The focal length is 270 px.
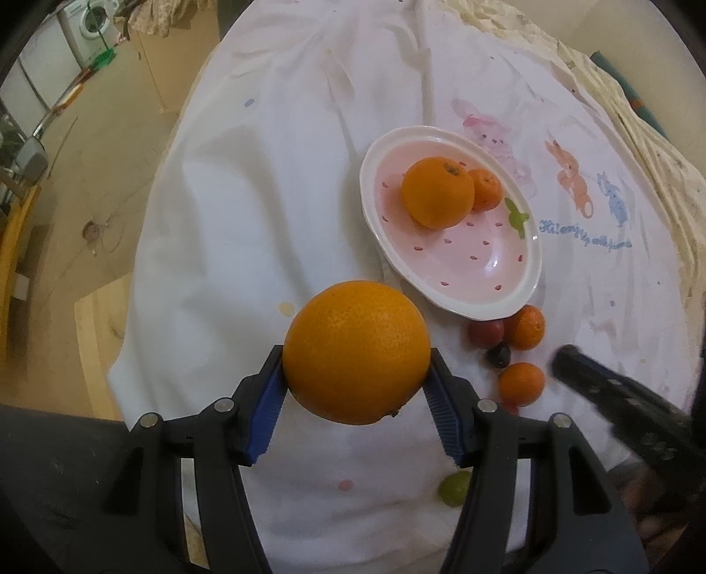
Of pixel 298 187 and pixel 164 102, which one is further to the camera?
pixel 164 102

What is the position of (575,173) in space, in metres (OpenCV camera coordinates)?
(0.358, -0.179, 0.305)

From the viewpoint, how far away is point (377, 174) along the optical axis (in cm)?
21.5

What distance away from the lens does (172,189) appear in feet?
0.584

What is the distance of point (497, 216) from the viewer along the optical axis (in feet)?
0.842

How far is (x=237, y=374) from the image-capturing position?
148 mm

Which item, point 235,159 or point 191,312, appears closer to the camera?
point 191,312

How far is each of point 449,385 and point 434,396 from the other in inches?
0.40

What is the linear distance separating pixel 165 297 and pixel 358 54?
1.169ft

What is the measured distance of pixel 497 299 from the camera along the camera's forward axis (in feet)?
0.691

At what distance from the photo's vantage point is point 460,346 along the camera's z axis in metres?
0.203

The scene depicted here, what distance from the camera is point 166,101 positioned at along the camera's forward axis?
1.837 ft

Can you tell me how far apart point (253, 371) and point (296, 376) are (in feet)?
0.244

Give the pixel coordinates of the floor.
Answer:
(88, 185)

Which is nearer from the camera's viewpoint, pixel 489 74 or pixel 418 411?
pixel 418 411

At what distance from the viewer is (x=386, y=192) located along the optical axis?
0.730ft

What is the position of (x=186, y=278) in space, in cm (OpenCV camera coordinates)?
(-11.2, -0.3, 15.7)

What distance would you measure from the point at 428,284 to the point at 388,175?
0.103m
